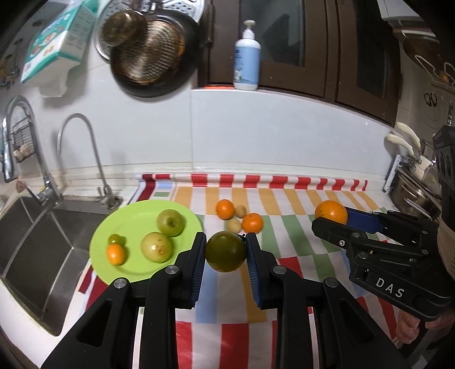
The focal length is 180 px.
Query: From the camera's perspective, is 'to the right of the soap bottle at (247, 56)' a wrong description of where the small orange at (329, 209) is?
Result: No.
Query: Poking the small orange at (329, 209) so it drifts toward the dull green round fruit at (225, 249): right or left side, as the camera sees it?
Result: Right.
Query: Were the photo reflected across its horizontal midline, where would the lime green plate at (133, 220) end up, left or right?
Result: Left.
